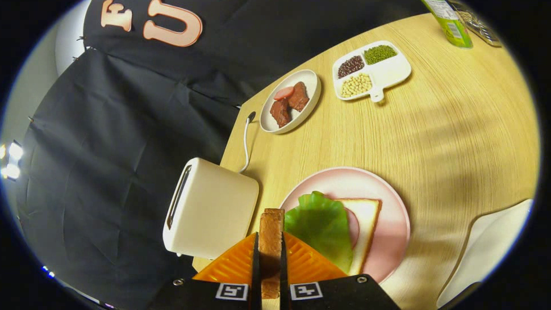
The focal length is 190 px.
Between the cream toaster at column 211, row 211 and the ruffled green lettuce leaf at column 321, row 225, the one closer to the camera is the ruffled green lettuce leaf.
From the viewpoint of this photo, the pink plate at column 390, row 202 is 173 mm away.
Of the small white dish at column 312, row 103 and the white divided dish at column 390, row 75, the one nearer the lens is the white divided dish.
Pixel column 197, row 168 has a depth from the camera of 308 mm.
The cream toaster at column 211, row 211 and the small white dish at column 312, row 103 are 313 mm apart.
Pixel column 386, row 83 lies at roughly 243 mm from the camera.
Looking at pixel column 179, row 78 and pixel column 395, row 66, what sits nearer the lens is pixel column 395, row 66.
